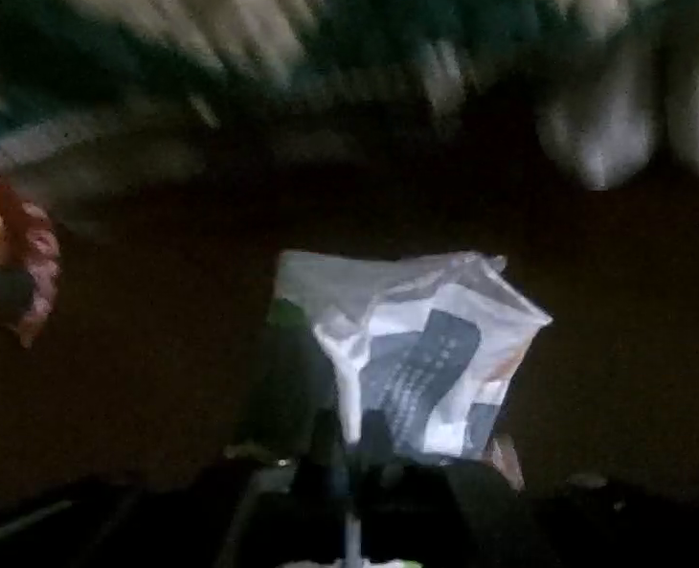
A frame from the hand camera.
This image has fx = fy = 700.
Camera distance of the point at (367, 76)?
26.5 centimeters
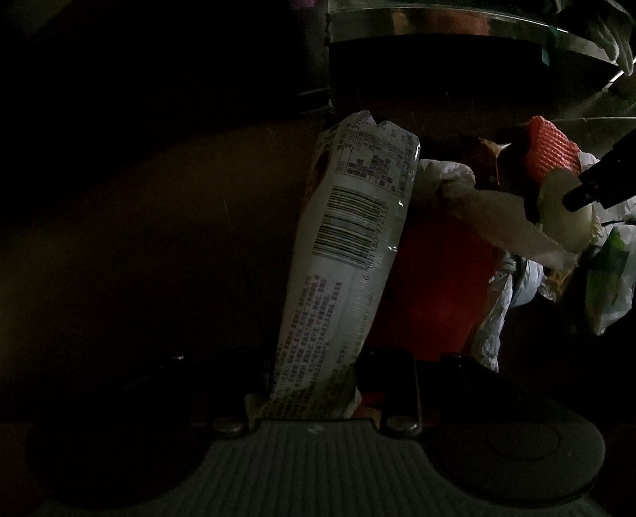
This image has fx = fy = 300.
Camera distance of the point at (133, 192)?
21.5 centimeters
